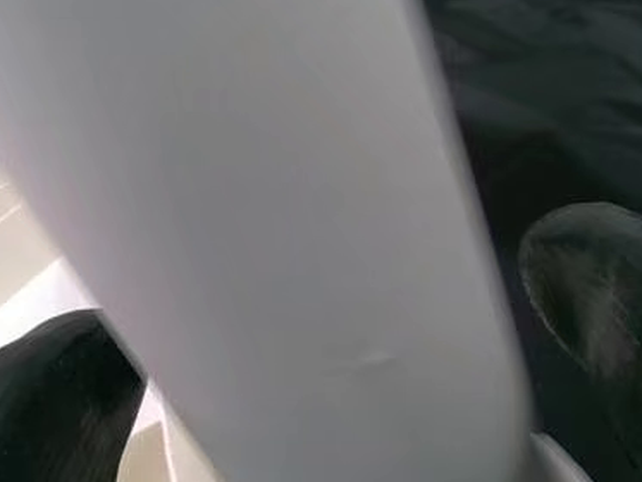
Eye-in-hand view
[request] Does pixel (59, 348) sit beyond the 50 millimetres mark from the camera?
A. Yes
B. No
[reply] A
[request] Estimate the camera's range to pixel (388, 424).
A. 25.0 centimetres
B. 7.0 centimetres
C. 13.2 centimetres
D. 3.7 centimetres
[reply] B
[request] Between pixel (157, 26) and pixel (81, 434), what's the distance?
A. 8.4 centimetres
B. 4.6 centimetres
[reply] B
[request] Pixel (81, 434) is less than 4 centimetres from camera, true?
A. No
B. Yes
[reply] A
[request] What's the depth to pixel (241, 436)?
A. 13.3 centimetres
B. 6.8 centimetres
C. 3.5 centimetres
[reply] B
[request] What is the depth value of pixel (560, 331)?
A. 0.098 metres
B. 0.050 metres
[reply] A
